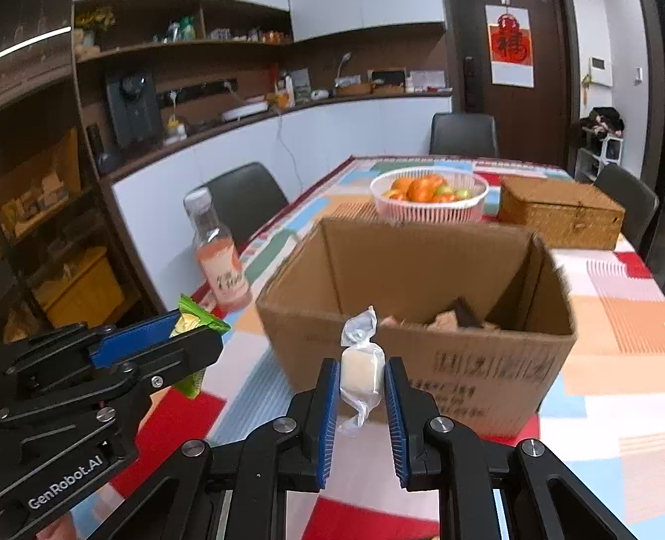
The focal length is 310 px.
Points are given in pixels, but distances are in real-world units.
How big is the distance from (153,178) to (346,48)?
1.76 metres

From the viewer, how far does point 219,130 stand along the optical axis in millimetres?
1157

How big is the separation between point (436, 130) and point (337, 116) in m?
0.72

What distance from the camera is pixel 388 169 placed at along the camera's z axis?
100.8 cm

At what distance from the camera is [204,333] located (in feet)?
0.40

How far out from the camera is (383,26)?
4.791ft

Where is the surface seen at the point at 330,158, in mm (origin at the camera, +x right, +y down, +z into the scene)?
(-29, -805, 2101)

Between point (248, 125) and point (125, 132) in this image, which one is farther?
point (248, 125)

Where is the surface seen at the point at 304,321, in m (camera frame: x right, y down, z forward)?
(-0.020, 0.036, 0.212)

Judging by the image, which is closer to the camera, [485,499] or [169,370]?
[485,499]

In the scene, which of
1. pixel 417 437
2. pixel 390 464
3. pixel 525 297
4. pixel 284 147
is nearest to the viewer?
pixel 417 437

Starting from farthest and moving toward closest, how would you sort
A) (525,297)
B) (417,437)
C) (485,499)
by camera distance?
(525,297), (417,437), (485,499)

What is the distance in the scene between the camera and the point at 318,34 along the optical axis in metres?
1.60

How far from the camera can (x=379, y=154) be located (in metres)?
1.95

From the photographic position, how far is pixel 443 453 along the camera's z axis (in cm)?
6.3

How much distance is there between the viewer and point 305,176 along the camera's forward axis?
185.6 cm

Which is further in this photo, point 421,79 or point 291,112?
point 421,79

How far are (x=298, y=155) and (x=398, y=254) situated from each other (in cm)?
160.8

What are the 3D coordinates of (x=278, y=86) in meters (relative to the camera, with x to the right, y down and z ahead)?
(-0.360, -1.142, 1.644)

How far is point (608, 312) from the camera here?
311mm

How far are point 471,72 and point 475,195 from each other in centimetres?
187.8

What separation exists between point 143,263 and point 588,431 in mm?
1179

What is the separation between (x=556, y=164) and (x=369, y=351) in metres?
2.63
